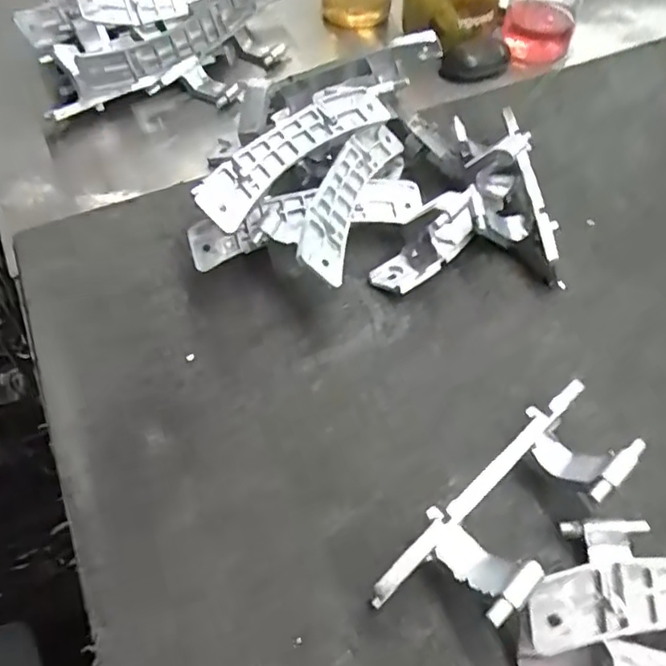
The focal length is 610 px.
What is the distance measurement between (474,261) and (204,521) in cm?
23.9

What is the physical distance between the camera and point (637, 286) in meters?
0.402

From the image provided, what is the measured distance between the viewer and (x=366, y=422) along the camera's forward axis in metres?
0.341

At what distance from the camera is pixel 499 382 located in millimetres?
357

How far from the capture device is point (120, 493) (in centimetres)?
31.7

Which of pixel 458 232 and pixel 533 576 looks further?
pixel 458 232

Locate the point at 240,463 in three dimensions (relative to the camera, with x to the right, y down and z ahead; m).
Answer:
(-0.049, 0.069, 0.325)

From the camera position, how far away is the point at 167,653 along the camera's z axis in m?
0.270

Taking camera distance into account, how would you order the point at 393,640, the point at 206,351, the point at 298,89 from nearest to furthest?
the point at 393,640 < the point at 206,351 < the point at 298,89

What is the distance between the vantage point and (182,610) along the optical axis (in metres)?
0.280

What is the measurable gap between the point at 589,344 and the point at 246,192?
0.225 meters

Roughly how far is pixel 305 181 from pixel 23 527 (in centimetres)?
50.6

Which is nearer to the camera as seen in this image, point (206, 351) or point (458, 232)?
point (206, 351)

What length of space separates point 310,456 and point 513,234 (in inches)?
8.03

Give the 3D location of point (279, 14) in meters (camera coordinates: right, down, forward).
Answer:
(-0.053, -0.319, 0.613)

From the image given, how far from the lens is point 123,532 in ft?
0.997

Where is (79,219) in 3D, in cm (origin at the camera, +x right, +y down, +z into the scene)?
(-18.2, -8.1, 43.9)

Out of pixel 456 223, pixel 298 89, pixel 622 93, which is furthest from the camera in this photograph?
pixel 622 93

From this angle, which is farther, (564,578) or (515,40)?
(515,40)

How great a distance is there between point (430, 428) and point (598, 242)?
0.626 feet

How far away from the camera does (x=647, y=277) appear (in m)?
0.409

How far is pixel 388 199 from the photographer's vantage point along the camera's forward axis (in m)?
0.413

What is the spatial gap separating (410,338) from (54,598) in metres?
0.639
